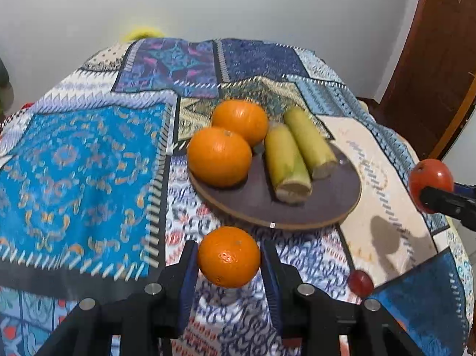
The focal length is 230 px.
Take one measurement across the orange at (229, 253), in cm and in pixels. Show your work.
True size ≈ 3.2 cm
Opposite edges: (229, 226), (229, 288)
Apparent size = 288 - 226 = 62 px
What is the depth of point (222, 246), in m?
0.106
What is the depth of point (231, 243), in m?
0.107
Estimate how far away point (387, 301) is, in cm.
16.0
